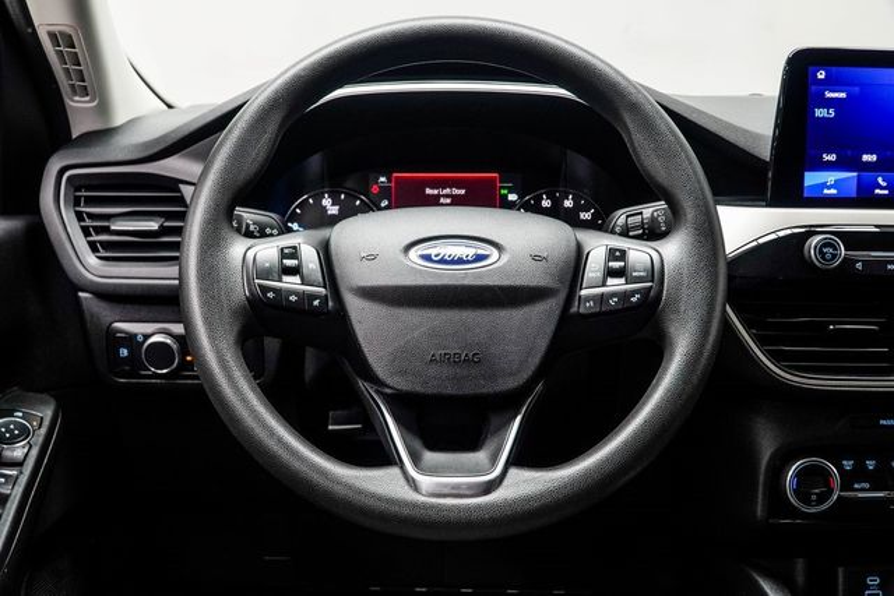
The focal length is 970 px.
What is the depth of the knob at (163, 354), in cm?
80.0
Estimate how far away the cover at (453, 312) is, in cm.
67.2
